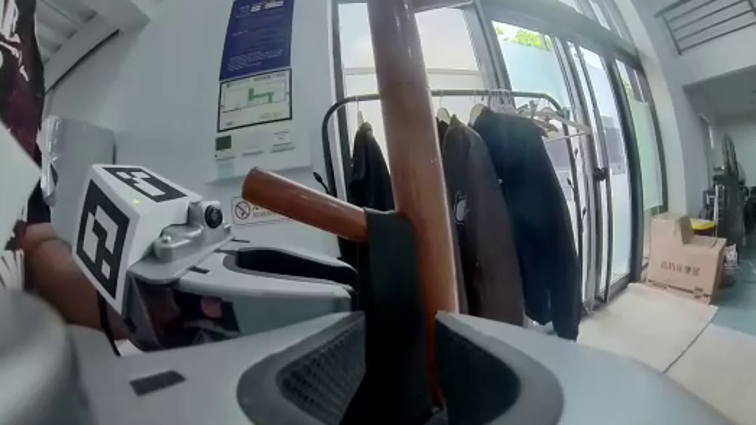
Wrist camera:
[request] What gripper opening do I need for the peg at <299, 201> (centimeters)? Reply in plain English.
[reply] For the peg at <299, 201>, the width is 1.6 cm.
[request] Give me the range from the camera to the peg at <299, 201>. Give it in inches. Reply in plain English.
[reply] The depth of the peg at <299, 201> is 3.7 in.
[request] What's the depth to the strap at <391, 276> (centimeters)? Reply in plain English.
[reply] The camera sees the strap at <391, 276> at a depth of 10.8 cm.
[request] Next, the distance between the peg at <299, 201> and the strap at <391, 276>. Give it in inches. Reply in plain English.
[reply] The actual distance between the peg at <299, 201> and the strap at <391, 276> is close to 2.3 in.
